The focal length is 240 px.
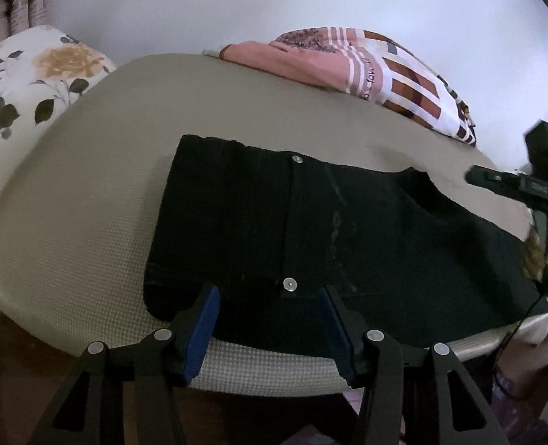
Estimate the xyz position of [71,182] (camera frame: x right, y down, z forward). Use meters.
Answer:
(-0.224, -0.046, 0.187)

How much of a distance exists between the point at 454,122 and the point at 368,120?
0.323 meters

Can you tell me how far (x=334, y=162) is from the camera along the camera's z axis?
0.283 meters

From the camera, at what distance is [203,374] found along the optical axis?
13.2cm

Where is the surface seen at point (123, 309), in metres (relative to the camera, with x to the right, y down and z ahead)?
(-0.111, 0.064, 0.141)

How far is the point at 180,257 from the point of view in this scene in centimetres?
13.7

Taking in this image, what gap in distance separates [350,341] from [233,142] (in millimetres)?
173

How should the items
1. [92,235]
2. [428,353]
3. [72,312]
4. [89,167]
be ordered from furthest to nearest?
1. [89,167]
2. [92,235]
3. [72,312]
4. [428,353]

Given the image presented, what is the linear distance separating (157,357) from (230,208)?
115 mm

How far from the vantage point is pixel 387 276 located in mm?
188

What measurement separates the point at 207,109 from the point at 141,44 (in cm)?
48.7

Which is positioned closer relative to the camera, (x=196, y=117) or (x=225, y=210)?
(x=225, y=210)

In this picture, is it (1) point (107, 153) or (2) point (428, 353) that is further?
(1) point (107, 153)

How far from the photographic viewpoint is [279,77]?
42.1cm

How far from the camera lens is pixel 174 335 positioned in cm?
7.3

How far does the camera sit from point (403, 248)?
209mm

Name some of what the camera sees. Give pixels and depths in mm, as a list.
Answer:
- black pants (305, 229): 178 mm

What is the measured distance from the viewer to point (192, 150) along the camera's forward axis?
17.3 cm
